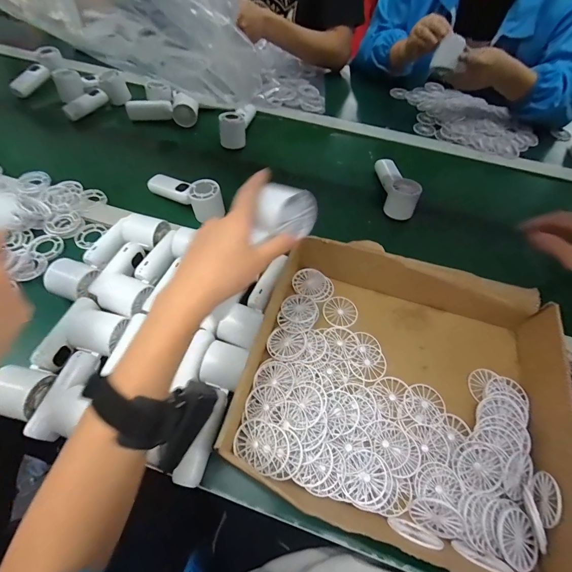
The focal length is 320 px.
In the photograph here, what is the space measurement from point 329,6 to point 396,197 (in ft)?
2.00

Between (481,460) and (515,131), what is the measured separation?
77.8cm

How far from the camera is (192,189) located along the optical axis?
0.55 metres

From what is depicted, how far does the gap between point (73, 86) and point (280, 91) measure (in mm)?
498

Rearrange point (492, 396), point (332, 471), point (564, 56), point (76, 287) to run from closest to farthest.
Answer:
point (332, 471), point (492, 396), point (76, 287), point (564, 56)

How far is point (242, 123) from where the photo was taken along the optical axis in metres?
0.68

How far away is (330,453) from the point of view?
1.140 ft

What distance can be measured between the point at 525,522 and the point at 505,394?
0.429 feet

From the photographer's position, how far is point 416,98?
2.769ft

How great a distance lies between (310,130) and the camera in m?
0.78

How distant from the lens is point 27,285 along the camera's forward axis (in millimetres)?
486

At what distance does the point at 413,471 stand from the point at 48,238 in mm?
633

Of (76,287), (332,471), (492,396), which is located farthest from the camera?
(76,287)

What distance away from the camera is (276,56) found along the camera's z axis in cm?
86.9

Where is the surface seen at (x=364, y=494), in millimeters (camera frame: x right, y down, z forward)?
(80, 214, 327)

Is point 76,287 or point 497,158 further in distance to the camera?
point 497,158

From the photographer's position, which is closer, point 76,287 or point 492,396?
point 492,396

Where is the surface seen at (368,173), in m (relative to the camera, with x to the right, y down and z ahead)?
(0.172, -0.235, 0.664)

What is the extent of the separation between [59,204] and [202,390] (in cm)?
48.5

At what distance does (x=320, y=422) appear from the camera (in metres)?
0.36

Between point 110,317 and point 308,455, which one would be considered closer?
point 308,455

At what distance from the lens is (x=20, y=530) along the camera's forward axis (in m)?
0.20

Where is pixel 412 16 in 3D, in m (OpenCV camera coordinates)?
(0.329, -0.700, 0.829)
